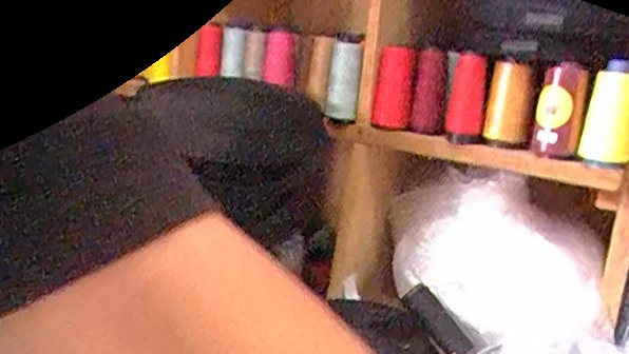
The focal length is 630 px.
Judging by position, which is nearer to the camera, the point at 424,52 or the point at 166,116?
the point at 424,52

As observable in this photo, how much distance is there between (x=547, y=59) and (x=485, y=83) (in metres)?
0.081

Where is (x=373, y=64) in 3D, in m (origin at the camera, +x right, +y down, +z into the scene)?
(0.076, -0.145, 0.819)

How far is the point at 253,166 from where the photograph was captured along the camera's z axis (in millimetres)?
959

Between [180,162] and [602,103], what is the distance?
24.64 inches

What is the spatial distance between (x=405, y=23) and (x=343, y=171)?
8.35 inches

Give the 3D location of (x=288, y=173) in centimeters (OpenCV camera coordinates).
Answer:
(-3.7, -0.5, 91.8)

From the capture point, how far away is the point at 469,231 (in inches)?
32.79

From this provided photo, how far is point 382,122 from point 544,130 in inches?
8.93

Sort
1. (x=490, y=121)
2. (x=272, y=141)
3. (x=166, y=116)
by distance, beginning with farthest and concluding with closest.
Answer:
(x=166, y=116)
(x=272, y=141)
(x=490, y=121)

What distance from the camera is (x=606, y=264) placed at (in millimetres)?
753

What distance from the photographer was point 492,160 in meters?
0.780

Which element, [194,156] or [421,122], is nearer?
[421,122]

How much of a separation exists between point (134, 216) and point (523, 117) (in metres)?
0.632

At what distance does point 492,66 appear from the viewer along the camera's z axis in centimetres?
75.4

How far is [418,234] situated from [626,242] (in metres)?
0.256

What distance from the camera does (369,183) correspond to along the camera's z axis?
86.7 cm

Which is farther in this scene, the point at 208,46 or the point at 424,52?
the point at 208,46

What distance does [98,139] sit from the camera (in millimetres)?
1055

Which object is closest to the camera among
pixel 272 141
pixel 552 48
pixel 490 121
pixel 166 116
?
pixel 552 48

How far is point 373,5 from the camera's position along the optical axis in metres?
0.809

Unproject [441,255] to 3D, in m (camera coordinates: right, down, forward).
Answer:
(0.172, 0.106, 0.856)

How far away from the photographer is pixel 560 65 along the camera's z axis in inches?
27.22
